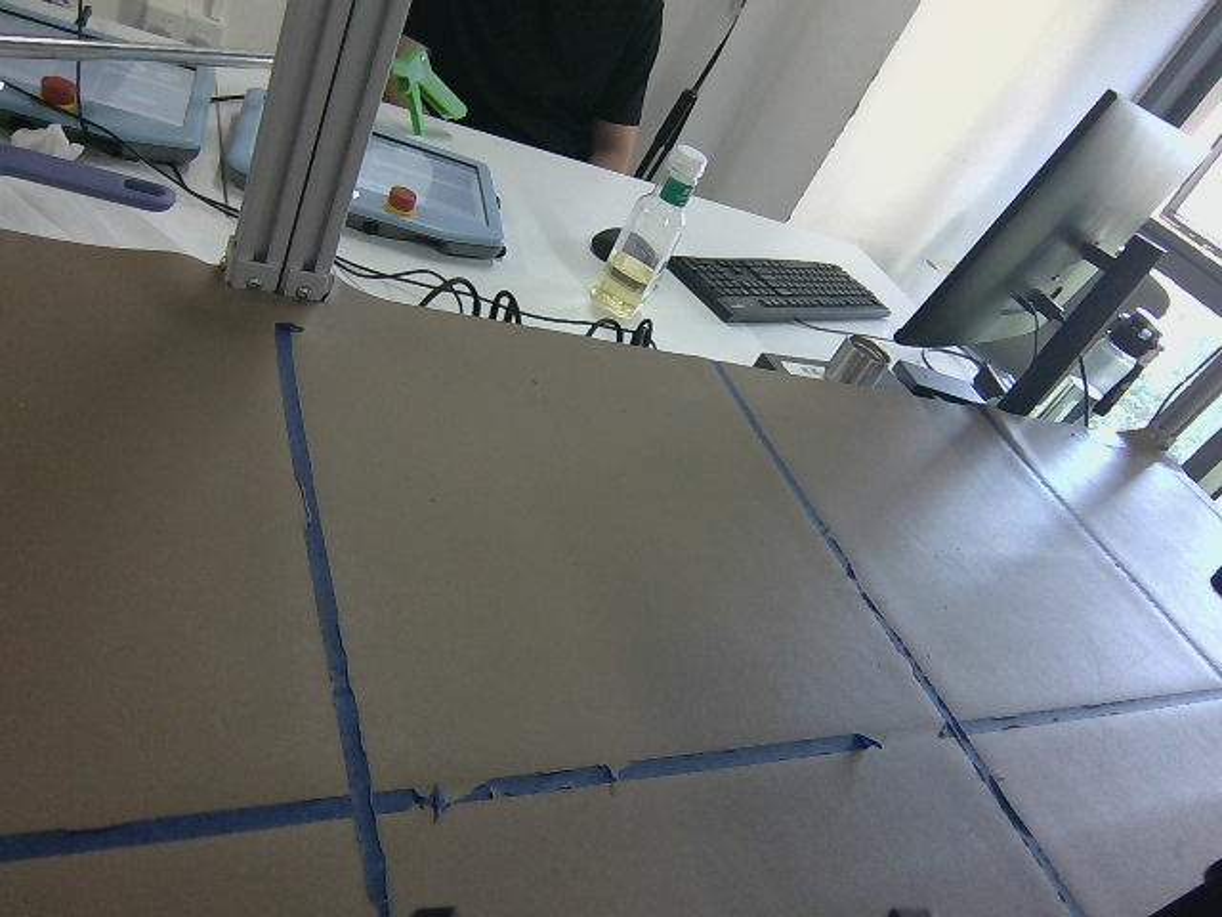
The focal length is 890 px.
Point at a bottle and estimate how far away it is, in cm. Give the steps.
Position in the image: (640, 245)
Edges: (628, 220), (676, 244)
Span in pixels = √((676 - 628)² + (244 - 220)²) = 54 px
Physical span ≈ 6.1 cm
Distance from the camera = focal length × physical span / span in pixels = 890 × 6.1 / 54 = 100.5 cm
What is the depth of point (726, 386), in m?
0.82
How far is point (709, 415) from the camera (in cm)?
76.1
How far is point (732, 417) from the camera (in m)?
0.78
